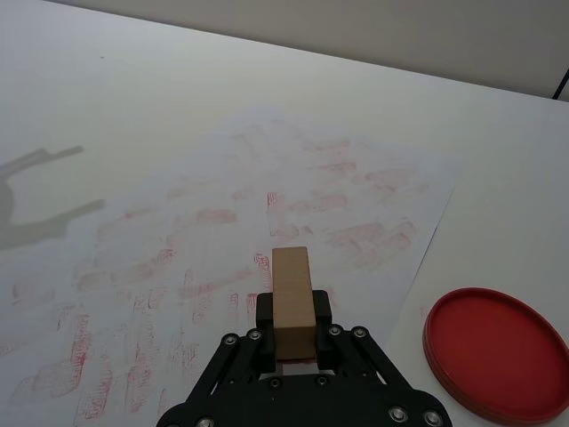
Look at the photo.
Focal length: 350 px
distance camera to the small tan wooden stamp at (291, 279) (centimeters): 16.9
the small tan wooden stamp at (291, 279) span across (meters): 0.018
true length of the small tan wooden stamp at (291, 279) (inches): 2.1
